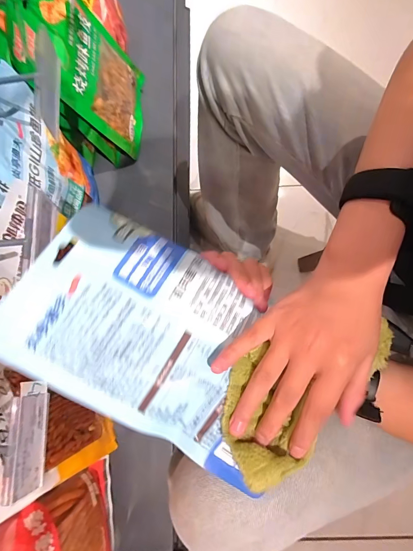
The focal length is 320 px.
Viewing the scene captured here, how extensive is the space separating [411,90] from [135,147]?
0.521m

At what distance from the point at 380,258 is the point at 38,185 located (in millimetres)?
430

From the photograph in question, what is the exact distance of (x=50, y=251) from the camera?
225 mm

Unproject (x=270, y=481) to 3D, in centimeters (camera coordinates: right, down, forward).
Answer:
(4.3, 13.9, 20.5)

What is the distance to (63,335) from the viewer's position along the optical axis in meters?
0.214

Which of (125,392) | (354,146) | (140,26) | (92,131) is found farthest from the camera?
(140,26)

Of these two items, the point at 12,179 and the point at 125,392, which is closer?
the point at 125,392

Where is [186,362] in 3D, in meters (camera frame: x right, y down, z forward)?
(-0.014, 0.063, 0.224)

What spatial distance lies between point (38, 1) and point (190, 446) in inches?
23.15

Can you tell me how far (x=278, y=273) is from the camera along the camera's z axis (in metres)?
0.788

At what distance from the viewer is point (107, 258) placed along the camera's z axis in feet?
0.767

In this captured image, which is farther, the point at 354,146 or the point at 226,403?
the point at 354,146

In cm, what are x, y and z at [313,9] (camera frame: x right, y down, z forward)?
(34.2, -83.7, 103.6)

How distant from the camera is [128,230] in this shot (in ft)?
0.805

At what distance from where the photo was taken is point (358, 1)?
3.261 feet

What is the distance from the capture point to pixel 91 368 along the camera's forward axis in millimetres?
212

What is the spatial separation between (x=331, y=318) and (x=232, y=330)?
0.235 ft

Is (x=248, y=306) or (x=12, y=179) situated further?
(x=12, y=179)

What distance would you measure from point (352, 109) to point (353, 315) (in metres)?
0.286

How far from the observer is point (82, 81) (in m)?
0.513

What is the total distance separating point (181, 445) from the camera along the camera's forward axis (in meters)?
0.225

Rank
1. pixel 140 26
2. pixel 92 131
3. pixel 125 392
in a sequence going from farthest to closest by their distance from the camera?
pixel 140 26 → pixel 92 131 → pixel 125 392

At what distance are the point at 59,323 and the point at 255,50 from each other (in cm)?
36.3
